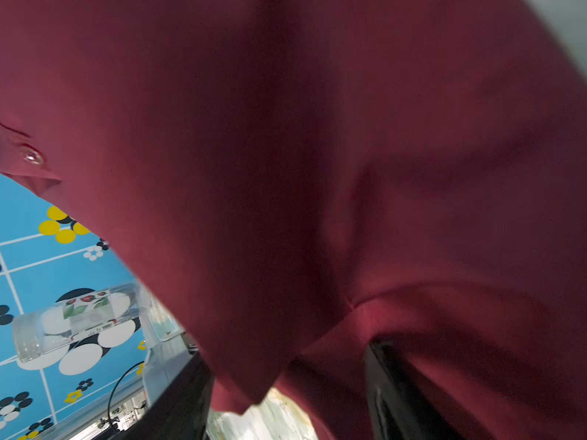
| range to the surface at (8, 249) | 0.420 m |
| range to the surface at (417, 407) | 0.065 m |
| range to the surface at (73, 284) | 0.510 m |
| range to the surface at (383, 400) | 0.079 m |
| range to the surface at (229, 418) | 0.273 m |
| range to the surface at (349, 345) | 0.098 m |
